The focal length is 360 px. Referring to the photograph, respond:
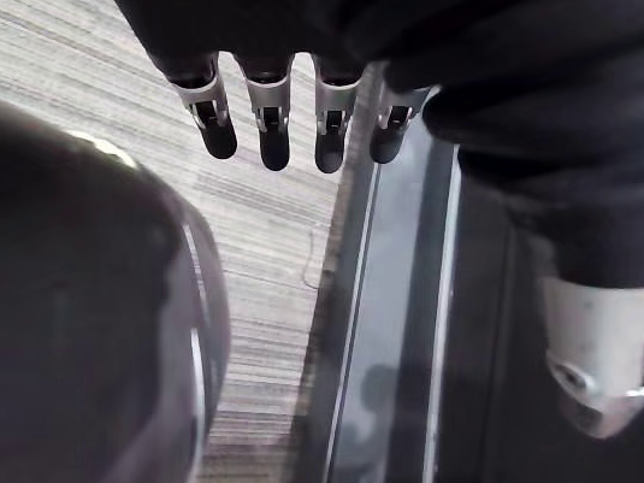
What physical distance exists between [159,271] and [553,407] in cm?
65.1

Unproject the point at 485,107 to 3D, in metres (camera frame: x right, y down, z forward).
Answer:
(0.028, -0.022, 0.063)

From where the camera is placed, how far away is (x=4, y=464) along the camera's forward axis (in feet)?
0.403

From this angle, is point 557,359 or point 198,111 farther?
point 198,111

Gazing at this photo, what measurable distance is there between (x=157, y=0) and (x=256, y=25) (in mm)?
19

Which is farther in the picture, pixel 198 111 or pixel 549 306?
pixel 198 111

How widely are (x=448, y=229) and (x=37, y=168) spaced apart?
577 millimetres

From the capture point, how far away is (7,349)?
0.131 meters

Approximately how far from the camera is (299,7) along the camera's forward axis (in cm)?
6.9

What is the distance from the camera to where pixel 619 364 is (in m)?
0.080

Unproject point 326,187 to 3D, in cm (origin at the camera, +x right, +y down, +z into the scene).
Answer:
(0.9, -9.9, 67.5)

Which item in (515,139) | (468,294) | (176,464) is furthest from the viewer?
(468,294)

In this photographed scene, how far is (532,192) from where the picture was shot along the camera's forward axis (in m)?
0.068

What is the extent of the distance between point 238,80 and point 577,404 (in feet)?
2.072

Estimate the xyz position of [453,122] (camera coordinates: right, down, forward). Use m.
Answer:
(0.025, -0.022, 0.069)

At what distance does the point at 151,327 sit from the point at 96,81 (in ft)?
1.621

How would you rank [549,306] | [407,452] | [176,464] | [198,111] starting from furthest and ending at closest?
[407,452], [176,464], [198,111], [549,306]

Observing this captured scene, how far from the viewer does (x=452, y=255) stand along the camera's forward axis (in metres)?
0.630

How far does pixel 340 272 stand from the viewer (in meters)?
0.626

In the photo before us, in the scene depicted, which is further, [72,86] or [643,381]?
[72,86]

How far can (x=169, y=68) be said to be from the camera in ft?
0.324

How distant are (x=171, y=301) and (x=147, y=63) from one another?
503 millimetres

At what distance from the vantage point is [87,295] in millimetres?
148
